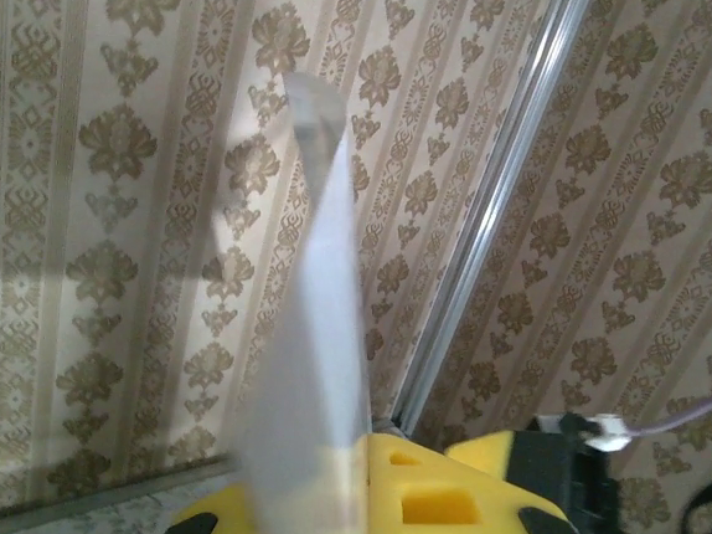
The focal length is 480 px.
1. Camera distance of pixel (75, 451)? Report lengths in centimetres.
Close to 56.6 centimetres.
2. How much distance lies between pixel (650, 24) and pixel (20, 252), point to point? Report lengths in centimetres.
About 79.1 centimetres, straight-line.
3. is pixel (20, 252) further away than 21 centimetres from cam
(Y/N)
Y.
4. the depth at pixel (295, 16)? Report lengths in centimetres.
50.8 centimetres from the camera.
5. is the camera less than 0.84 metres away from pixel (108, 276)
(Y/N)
Y.
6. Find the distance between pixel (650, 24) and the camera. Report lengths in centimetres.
Its depth is about 64.0 centimetres.
